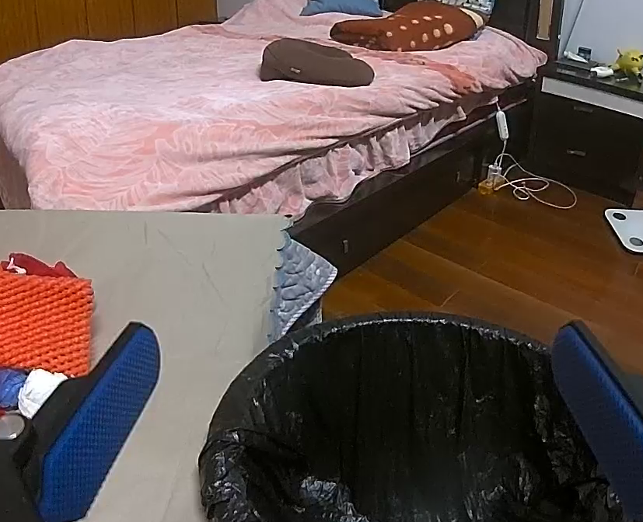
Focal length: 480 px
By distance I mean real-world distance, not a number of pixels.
* **line length the spot at <46, 11> to the spot at <12, 100>:** 82.1 inches.
* **closest to lens, the spot at <12, 100> or the spot at <57, 8>:** The spot at <12, 100>.
* **farthest of the spot at <46, 11> and the spot at <389, 405>:** The spot at <46, 11>.
* **nearest to cam (the spot at <99, 172>|the spot at <498, 272>):** The spot at <99, 172>.
* **camera depth of the spot at <140, 207>:** 32.5 inches.
* **3D distance between the spot at <498, 272> and the spot at <389, 405>:** 39.0 inches.
* **the spot at <140, 207> / the spot at <99, 172> distance:** 4.6 inches.
